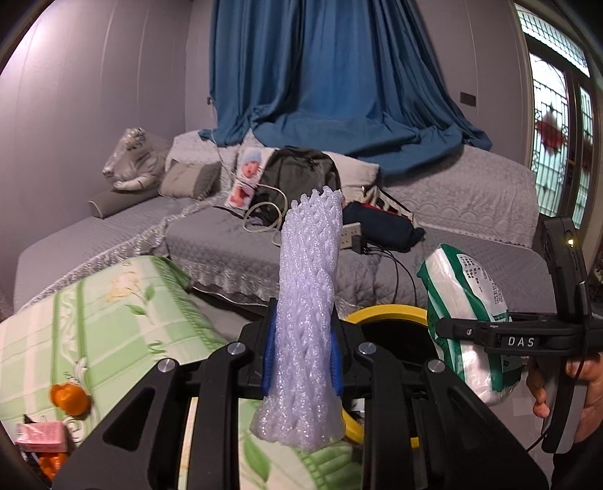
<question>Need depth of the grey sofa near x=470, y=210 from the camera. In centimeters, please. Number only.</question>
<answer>98.9</answer>
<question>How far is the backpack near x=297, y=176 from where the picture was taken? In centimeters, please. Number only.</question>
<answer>105.8</answer>
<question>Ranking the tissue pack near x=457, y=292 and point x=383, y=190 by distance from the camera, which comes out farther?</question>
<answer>point x=383, y=190</answer>
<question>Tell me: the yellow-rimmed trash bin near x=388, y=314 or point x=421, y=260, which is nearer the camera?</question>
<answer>yellow-rimmed trash bin near x=388, y=314</answer>
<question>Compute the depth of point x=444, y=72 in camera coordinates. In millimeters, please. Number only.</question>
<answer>987</answer>
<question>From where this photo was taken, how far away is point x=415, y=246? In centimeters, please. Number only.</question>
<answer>84.4</answer>
